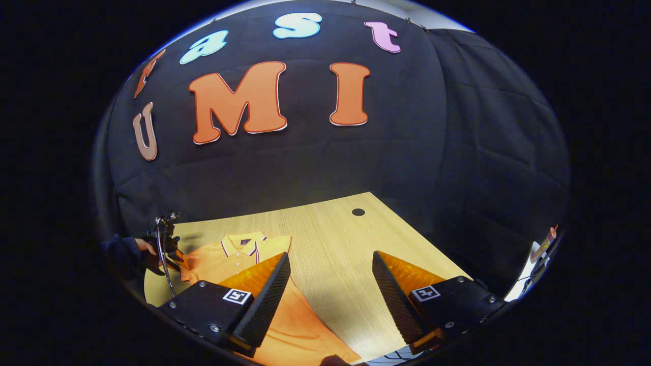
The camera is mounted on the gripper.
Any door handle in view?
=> no
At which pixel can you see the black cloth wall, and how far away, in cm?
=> <407, 162>, 75.0 centimetres
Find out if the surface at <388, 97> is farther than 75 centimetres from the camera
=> no
